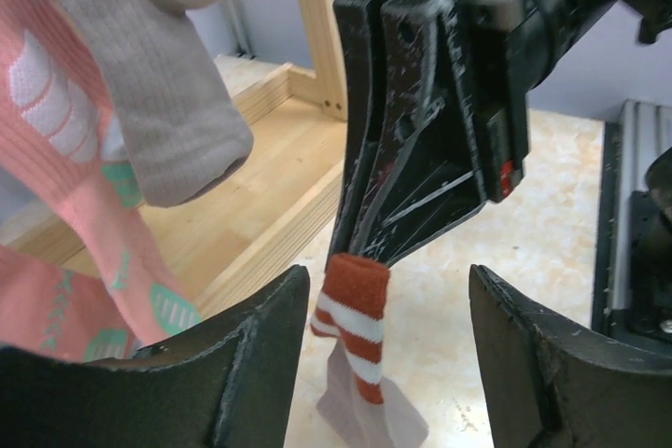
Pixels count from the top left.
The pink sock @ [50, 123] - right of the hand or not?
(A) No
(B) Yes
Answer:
A
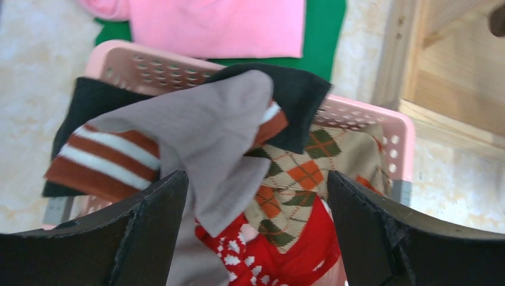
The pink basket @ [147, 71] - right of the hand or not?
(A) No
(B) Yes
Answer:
A
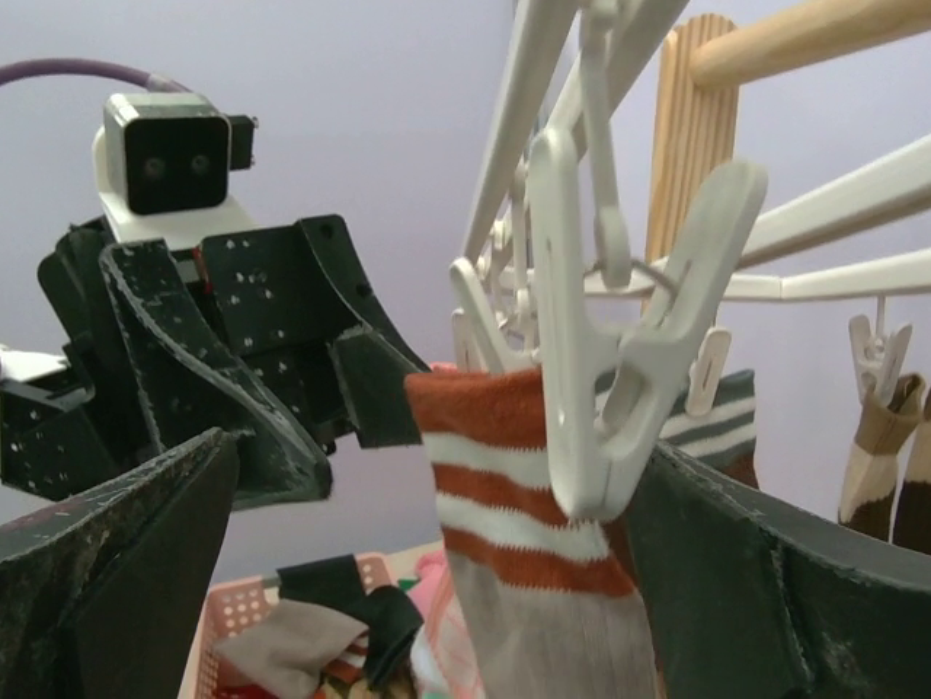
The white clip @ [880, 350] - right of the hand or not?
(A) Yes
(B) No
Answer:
A
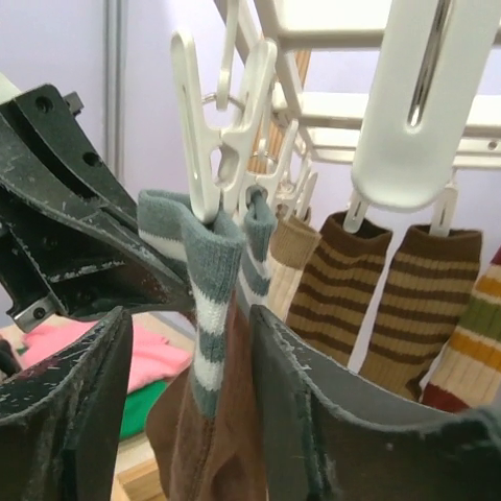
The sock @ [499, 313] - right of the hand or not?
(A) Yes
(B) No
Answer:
A
